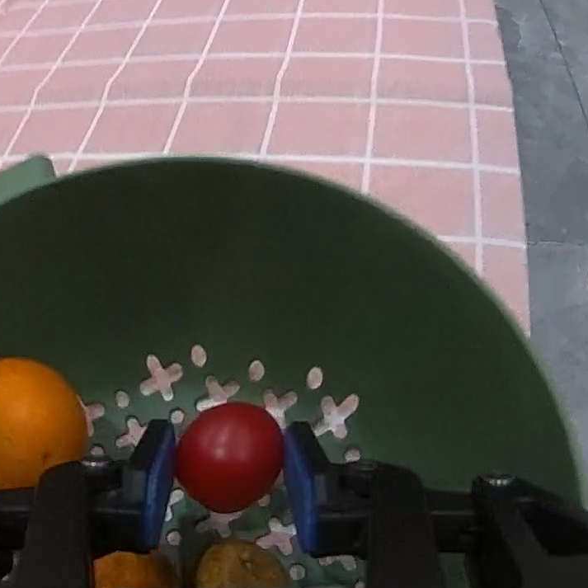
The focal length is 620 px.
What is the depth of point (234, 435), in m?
0.14
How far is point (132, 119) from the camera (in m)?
0.30
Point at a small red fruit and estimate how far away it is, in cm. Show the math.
Position in the image: (228, 456)
Edges: (197, 417), (264, 494)
Apparent size = √((264 - 197)² + (494 - 417)²) = 102 px
Real size ≈ 2.4 cm
Distance from the camera = focal length × real size / apparent size = 620 × 2.4 / 102 = 14.6 cm
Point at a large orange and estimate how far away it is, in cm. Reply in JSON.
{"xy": [17, 426], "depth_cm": 15.7}
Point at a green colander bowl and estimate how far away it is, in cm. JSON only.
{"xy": [240, 245], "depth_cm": 17.5}
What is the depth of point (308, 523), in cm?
10.0
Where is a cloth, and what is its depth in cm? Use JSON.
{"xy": [157, 22], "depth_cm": 35.1}
